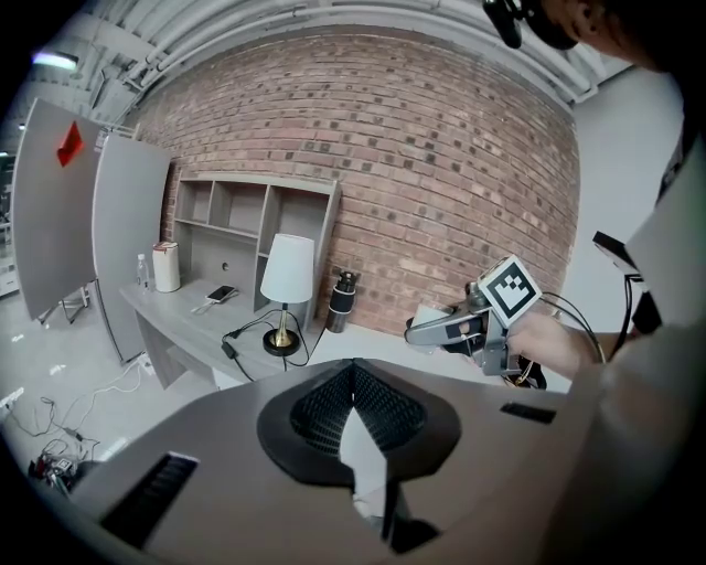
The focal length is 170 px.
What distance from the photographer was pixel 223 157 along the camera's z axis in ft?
2.201

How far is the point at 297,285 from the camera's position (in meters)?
0.451

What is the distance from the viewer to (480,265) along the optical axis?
2.182 feet

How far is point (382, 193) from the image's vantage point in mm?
648

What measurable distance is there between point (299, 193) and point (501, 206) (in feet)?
3.048

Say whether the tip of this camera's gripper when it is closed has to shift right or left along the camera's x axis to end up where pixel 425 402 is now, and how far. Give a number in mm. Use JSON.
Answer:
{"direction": "right", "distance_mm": 22}

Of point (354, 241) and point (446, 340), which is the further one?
point (354, 241)

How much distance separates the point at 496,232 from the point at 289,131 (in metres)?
1.089

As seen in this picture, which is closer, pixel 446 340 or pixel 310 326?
pixel 446 340

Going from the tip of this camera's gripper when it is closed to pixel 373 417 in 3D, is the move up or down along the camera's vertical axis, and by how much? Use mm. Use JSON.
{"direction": "down", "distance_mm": 29}

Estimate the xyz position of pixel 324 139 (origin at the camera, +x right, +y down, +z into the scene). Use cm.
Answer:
(-12.6, -63.3, 61.3)

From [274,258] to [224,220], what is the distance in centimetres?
56.4

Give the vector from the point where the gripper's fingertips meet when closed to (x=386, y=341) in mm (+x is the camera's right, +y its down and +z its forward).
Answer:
(145, 225, 617)

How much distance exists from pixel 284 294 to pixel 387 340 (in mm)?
522

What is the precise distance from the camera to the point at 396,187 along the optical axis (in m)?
0.635

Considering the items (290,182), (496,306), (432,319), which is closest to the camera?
(496,306)

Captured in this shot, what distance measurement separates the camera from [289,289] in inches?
17.28

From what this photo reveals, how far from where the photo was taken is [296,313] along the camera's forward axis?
76.8cm

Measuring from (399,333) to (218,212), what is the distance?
3.492ft

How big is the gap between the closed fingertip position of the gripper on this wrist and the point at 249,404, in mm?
76

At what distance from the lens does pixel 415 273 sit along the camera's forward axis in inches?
28.00

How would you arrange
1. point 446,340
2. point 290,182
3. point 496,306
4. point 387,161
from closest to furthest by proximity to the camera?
point 496,306, point 446,340, point 290,182, point 387,161

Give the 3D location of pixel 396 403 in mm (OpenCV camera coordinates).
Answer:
(21, 58, 67)

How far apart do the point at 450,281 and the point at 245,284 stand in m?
1.025

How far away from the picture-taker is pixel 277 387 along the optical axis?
6.8 cm

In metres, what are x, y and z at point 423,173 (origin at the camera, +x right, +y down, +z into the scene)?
(0.297, -0.453, 0.607)

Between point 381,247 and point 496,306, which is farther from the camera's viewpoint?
point 381,247
